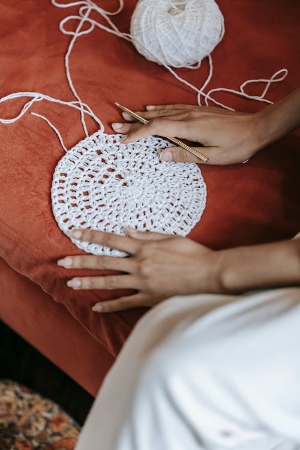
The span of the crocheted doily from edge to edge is 173 millimetres.
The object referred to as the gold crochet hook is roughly 124 millimetres long.
